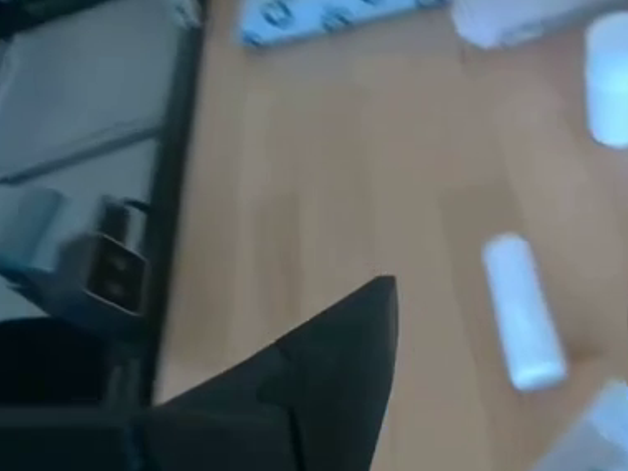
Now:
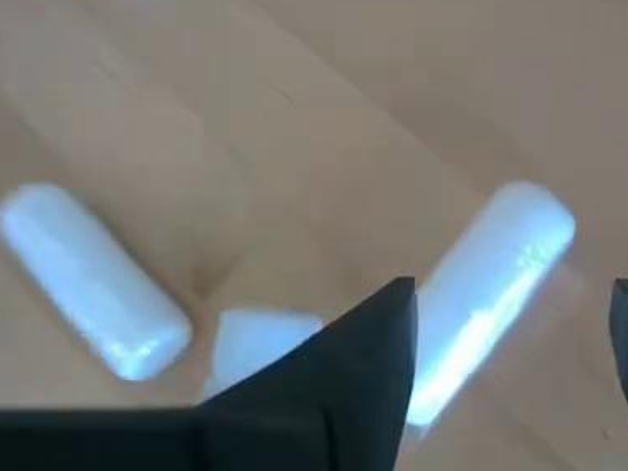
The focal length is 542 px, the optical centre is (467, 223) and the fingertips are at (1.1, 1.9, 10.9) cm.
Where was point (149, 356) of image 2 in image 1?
[535, 377]
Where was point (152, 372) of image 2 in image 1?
[528, 388]
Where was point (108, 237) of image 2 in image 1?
[538, 292]
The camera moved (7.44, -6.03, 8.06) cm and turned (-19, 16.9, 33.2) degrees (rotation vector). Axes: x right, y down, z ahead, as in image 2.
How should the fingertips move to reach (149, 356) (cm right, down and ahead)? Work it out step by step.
Same point in image 1: (535, 377)
Lens distortion: small
Corrected for the turn = (535, 377) rotated by (19, -16.9, -33.2) degrees = (402, 186)
Parallax in x = 402 - 149 = 253 px
Pixels from centre = 402 - 467 = -65 px
Depth = (focal length * move right - pixels from centre * move ahead) / parallax = (542 * 7.44 - (-65) * 8.06) / 253 = (4032.48 - (-523.9)) / 253 = 4556.38 / 253 = 18.0 cm
Right of the camera ≈ -10.7 cm
Down from the camera ≈ 4.5 cm
Offset = (right, down, depth) - fingertips = (-10.7, 4.5, 18.0) - (1.1, 1.9, 10.9) = (-11.8, 2.6, 7.1) cm
Between the fingers? no
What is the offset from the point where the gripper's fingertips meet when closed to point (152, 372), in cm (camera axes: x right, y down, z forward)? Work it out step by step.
Same point in image 1: (528, 388)
Lens distortion: small
Corrected for the turn = (528, 388) rotated by (19, -16.9, -33.2) degrees = (402, 199)
Parallax in x = 402 - 152 = 250 px
Pixels from centre = 402 - 467 = -65 px
Depth = (focal length * move right - pixels from centre * move ahead) / parallax = (542 * 7.44 - (-65) * 8.06) / 250 = (4032.48 - (-523.9)) / 250 = 4556.38 / 250 = 18.2 cm
Right of the camera ≈ -10.7 cm
Down from the camera ≈ 5.1 cm
Offset = (right, down, depth) - fingertips = (-10.7, 5.1, 18.2) - (1.1, 1.9, 10.9) = (-11.8, 3.2, 7.3) cm
Between the fingers? no
